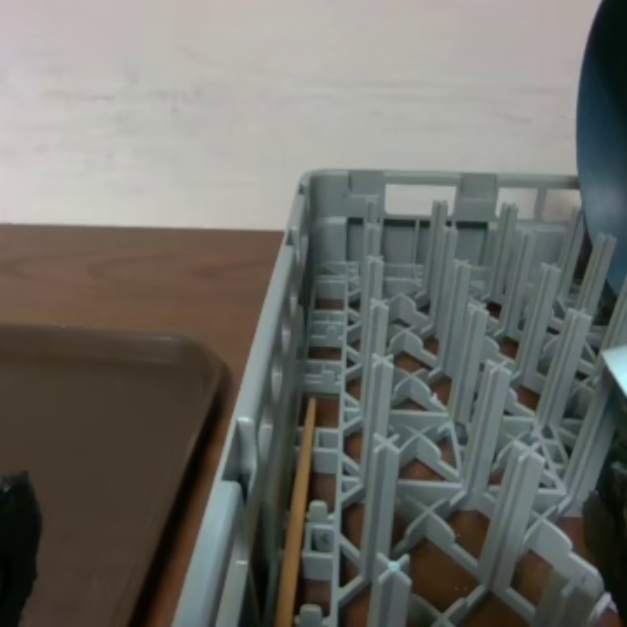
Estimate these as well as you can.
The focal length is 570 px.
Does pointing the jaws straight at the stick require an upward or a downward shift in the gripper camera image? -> down
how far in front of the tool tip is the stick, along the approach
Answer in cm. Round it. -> 12
